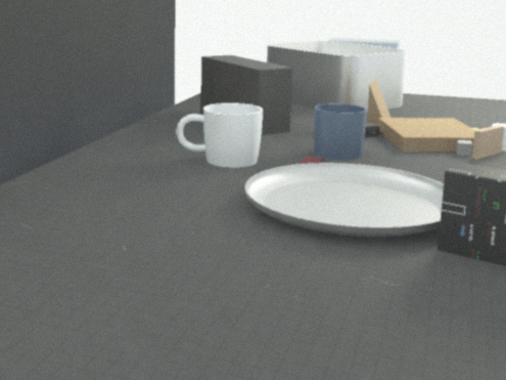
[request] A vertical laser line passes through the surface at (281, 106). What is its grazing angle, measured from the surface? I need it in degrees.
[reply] 0°
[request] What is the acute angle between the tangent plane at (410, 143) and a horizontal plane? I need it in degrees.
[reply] 90°
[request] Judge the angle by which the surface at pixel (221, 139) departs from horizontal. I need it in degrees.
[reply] 86°
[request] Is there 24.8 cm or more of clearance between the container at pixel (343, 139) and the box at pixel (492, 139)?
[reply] no
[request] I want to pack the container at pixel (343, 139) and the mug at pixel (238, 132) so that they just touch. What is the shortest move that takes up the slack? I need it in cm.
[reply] 9.4 cm
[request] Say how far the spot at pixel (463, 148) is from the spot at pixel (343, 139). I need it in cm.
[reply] 20.2 cm
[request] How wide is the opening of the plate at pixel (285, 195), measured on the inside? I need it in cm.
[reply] 25.6 cm
